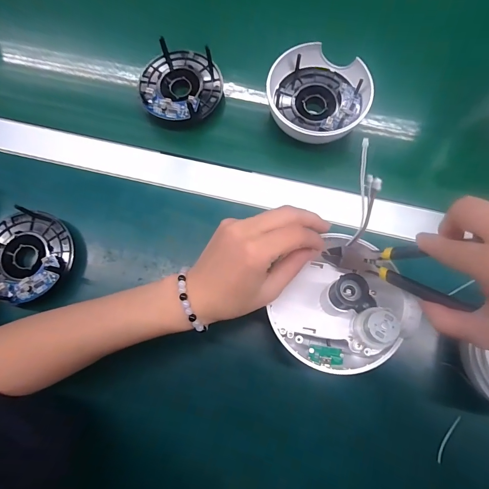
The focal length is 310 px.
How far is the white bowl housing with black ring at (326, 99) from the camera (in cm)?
36.9
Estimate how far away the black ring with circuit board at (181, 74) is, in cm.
38.1
